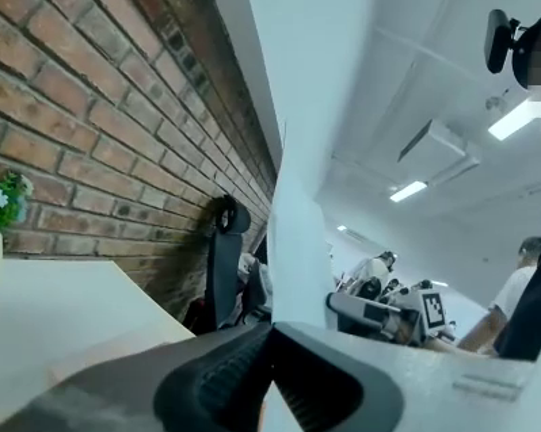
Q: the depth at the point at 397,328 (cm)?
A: 23.7 cm
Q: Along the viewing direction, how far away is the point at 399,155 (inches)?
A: 112.5 in
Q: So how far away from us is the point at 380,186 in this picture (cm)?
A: 375.0 cm
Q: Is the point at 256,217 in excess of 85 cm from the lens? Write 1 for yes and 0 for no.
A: 1
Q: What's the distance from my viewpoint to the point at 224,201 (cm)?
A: 94.0 cm
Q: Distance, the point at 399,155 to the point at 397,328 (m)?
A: 3.400 m
